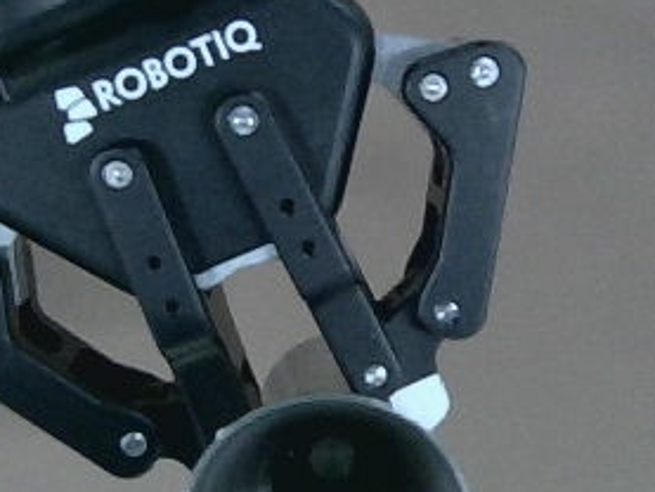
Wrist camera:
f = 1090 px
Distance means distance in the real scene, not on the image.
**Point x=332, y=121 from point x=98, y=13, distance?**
around 42 millimeters

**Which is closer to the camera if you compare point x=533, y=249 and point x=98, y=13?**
point x=98, y=13

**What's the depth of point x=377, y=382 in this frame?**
around 192 millimeters

